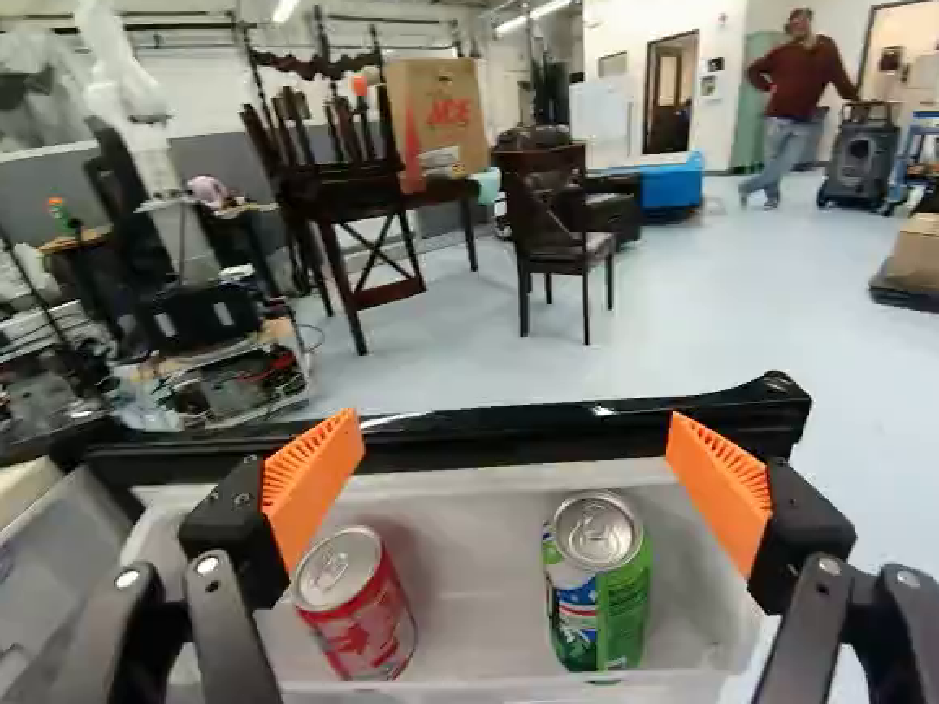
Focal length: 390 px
gripper aperture needed for the green can at x=595, y=543? Answer in a sentence.
I'd put it at 6 cm.

Measure longest side of the green can at x=595, y=543. Tell me briefly.
Somewhere around 10 cm.

Estimate the distance between the camera and the red can at x=346, y=592. Answer in a sentence.
Its depth is about 22 cm.

